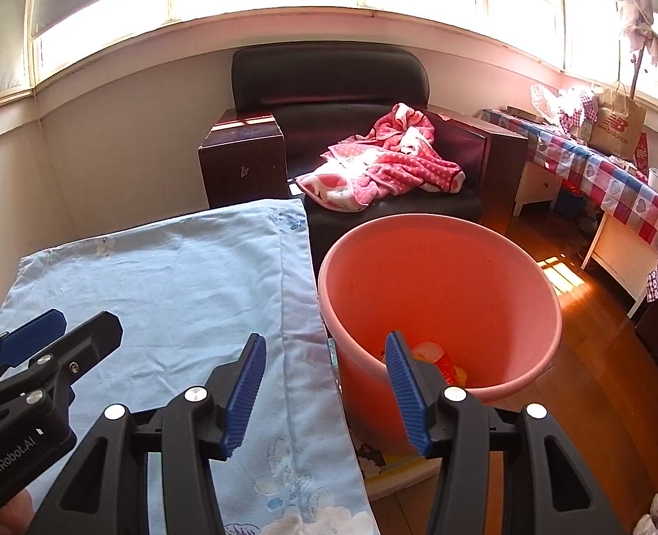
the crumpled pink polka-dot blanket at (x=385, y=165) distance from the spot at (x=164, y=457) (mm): 800
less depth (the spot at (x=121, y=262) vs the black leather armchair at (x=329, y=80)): spot at (x=121, y=262)
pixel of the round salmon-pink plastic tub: (x=442, y=292)
